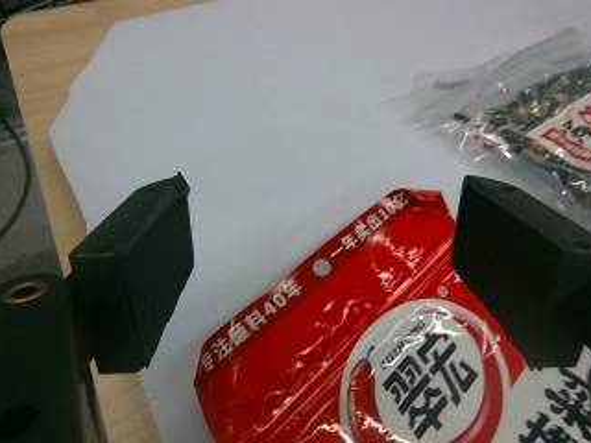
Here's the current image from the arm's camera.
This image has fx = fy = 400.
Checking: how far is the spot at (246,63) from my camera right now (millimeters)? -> 297 mm
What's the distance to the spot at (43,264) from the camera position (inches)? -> 36.9 in
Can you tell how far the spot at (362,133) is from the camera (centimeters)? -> 26.0 cm
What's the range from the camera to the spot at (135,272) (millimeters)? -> 75 mm
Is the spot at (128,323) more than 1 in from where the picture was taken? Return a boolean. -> True
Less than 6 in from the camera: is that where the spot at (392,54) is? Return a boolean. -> False
